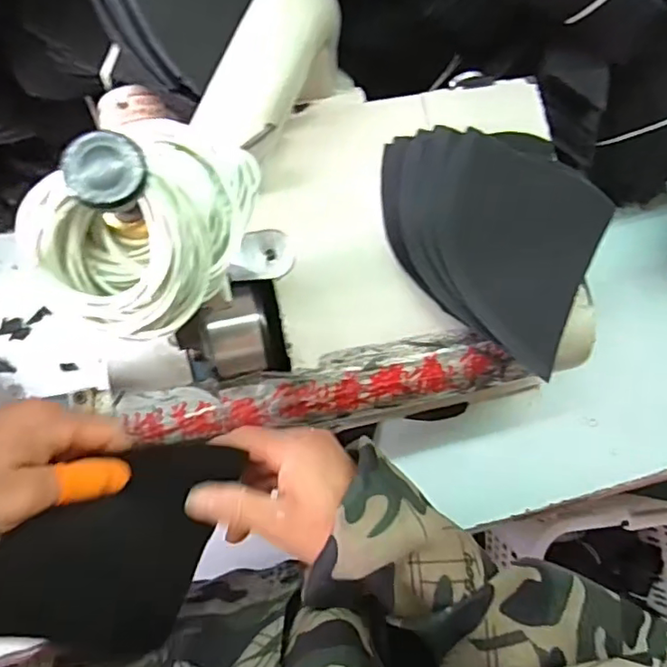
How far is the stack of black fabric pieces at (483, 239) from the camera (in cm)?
39.9
